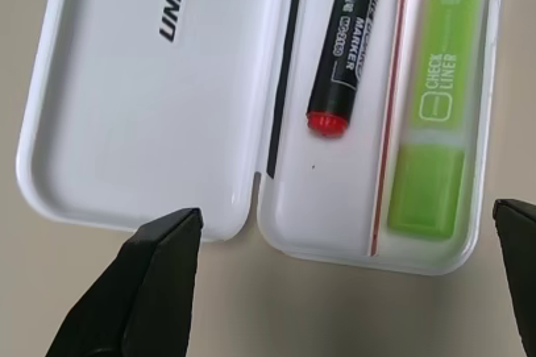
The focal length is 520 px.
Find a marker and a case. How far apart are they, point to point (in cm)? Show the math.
Marker: at (356, 0), depth ≈ 21.0 cm
Case: at (190, 3), depth ≈ 19.7 cm
Difference across the image ≈ 6.5 cm
Depth difference = 21.0 - 19.7 = 1.3 cm
Total distance = sqrt(difference across the image^2 + depth difference^2) = sqrt(6.5^2 + 1.3^2) = 6.6 cm
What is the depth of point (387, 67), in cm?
21.4
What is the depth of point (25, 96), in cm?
25.2
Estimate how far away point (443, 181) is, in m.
0.192
